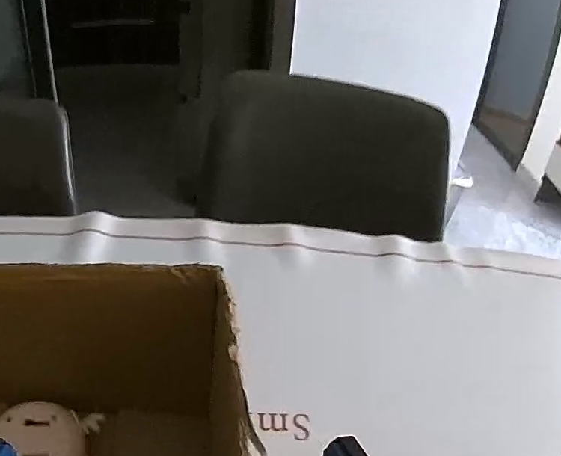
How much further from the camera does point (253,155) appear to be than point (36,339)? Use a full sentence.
The distance from the camera to point (253,155) exceeds that to point (36,339) by 0.437 m.
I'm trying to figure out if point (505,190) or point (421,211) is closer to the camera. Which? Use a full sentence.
Weighing point (505,190) against point (421,211) for camera distance, the nearer is point (421,211).
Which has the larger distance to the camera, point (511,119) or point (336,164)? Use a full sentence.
Looking at point (511,119) and point (336,164), the one further back is point (511,119).
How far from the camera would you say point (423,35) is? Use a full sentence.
Relative to the camera, point (423,35) sits at a depth of 1.231 m.
